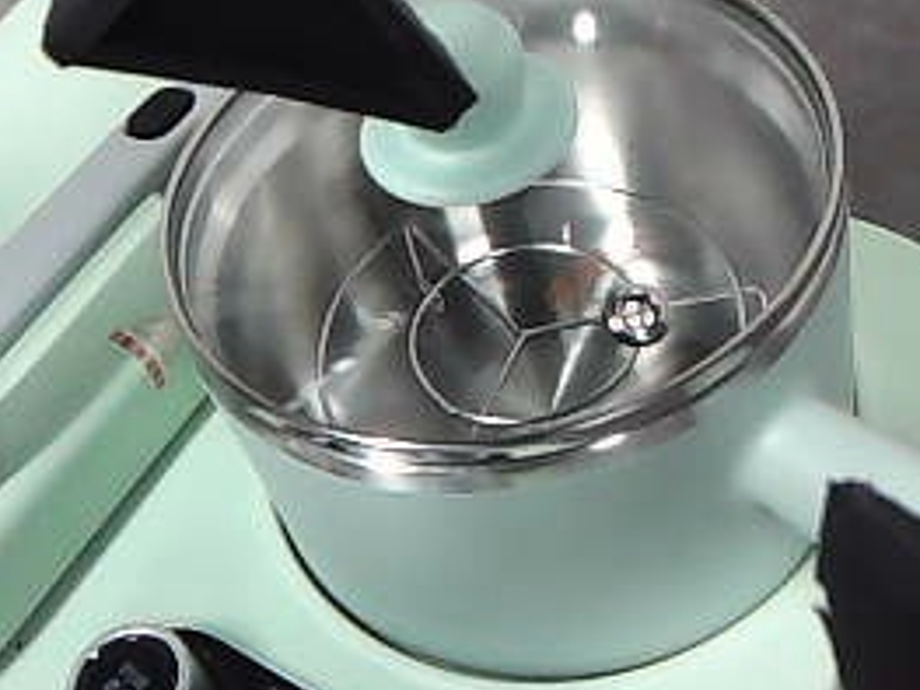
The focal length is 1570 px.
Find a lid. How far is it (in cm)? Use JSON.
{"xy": [397, 330], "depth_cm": 37.7}
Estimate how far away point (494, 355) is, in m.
0.360
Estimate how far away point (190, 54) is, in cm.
31.4
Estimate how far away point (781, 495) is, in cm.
32.3
